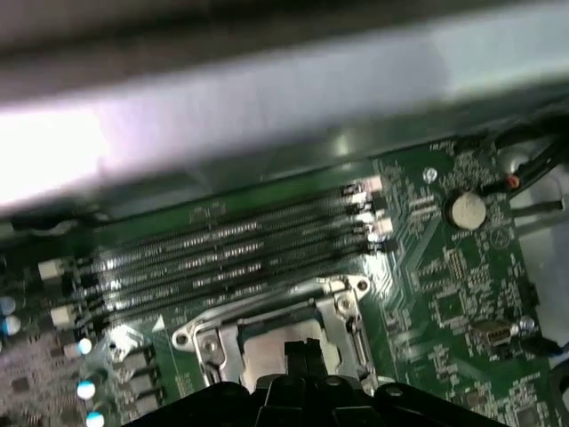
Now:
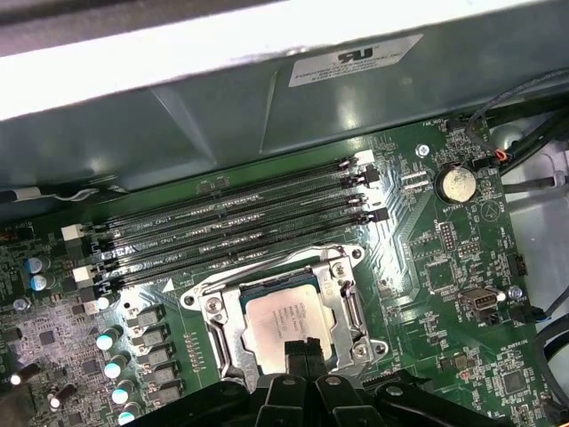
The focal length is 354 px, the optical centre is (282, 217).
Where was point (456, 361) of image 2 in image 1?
[468, 399]
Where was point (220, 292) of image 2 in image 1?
[215, 329]
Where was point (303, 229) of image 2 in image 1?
[306, 260]
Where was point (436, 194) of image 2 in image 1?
[444, 221]
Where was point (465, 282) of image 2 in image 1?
[475, 313]
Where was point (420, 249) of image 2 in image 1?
[428, 279]
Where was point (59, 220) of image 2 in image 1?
[36, 253]
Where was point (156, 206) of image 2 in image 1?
[145, 237]
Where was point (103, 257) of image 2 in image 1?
[86, 293]
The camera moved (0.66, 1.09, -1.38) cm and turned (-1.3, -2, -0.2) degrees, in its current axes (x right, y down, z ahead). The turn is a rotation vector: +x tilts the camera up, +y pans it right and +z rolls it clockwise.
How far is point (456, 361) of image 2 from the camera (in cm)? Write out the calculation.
Same point in image 1: (468, 399)
Lens distortion: small
With the camera's turn undone = (468, 399) rotated by (1.3, 2, 0.2) degrees = (481, 393)
Shift in y = 393 - 361 = 32 px
Pixels from centre = 393 - 217 = 176 px
Depth = (focal length × move down - pixels from centre × move ahead) / shift = (354 × 1.09 - 176 × (-1.38)) / 32 = (385.86 - (-242.88)) / 32 = 628.74 / 32 = 19.6 cm
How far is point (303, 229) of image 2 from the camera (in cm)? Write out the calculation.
Same point in image 1: (306, 260)
Lens distortion: small
With the camera's turn undone = (306, 260) rotated by (1.3, 2, 0.2) degrees = (318, 252)
Shift in y = 252 - 229 = 23 px
Pixels from centre = 252 - 217 = 35 px
Depth = (focal length × move down - pixels from centre × move ahead) / shift = (354 × 1.09 - 35 × (-1.38)) / 23 = (385.86 - (-48.3)) / 23 = 434.16 / 23 = 18.9 cm
